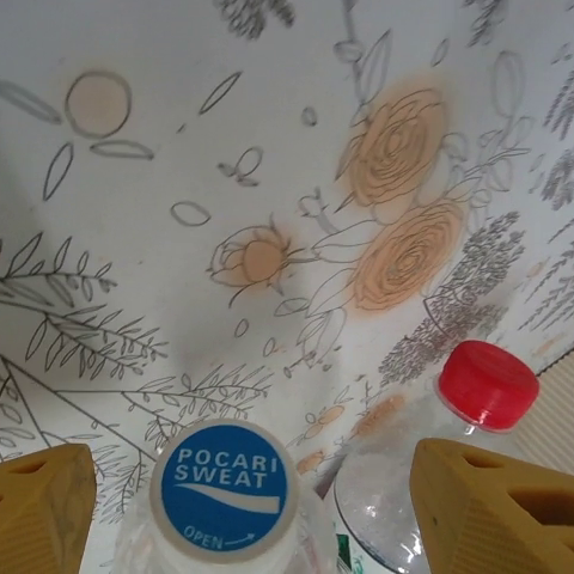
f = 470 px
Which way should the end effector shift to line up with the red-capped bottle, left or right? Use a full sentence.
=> To grasp the red-capped bottle, the jaws have to slide right.
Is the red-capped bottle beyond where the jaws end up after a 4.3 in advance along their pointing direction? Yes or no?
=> No
